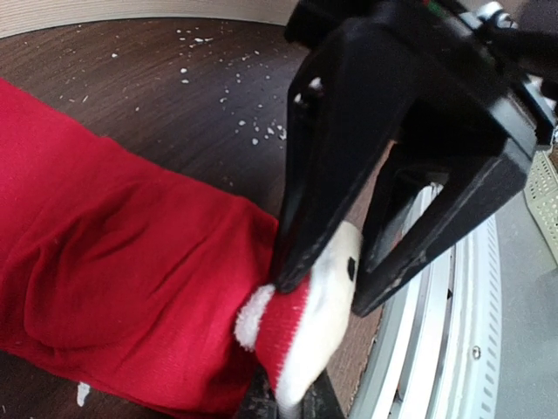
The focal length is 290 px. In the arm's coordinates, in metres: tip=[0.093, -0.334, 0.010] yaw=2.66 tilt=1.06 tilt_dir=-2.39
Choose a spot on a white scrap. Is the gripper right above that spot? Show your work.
White scrap: at (84, 388)
Going straight down, the gripper lands at: (289, 368)
Offset right in the image ≈ -0.068 m
Offset up in the image ≈ -0.015 m
Image right, in the arm's axes = (cos(yaw), sin(yaw)) = (cos(2.66), sin(2.66)) = (-0.886, 0.463)
Image up, in the arm's axes = (-sin(yaw), cos(yaw)) = (-0.463, -0.886)
Move = offset right · image right + offset up · image up = -0.068 · (-0.886, 0.463) + (-0.015) · (-0.463, -0.886) = (0.067, -0.018) m
New position = tip + move = (0.093, -0.334) + (0.067, -0.018) = (0.160, -0.352) m
Length of the move = √(0.067² + (-0.018)²) = 0.069 m
Lined up (within 0.02 m)? 0.069 ≥ 0.02, so no
